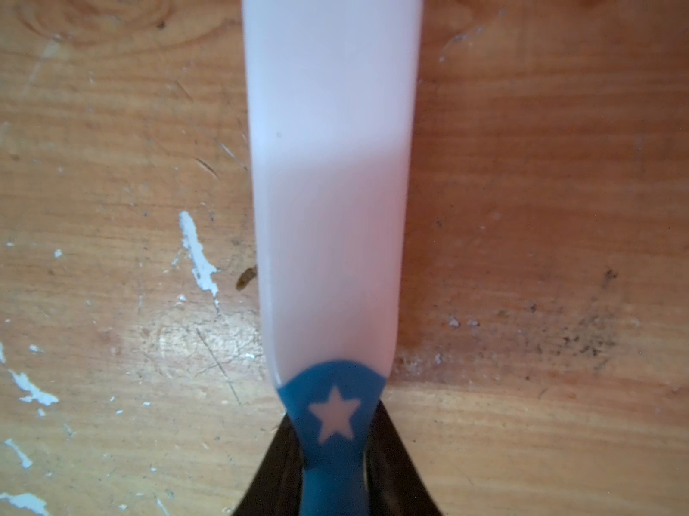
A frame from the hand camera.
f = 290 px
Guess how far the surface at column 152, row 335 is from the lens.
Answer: 0.106 m.
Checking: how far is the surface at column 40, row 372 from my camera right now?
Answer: 0.110 m.
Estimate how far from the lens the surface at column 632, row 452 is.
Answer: 0.118 m.
